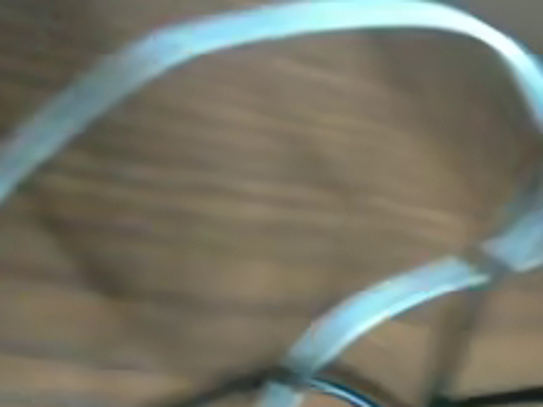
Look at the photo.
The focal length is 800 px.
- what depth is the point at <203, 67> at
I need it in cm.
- 22.8 centimeters
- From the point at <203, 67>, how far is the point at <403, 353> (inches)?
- 4.3 inches
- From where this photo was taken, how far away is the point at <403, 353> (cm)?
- 25.3 centimeters
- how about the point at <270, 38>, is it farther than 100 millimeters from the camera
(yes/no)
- Yes
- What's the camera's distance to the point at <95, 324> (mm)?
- 197 millimeters
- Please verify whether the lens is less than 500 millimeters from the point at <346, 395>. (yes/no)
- Yes
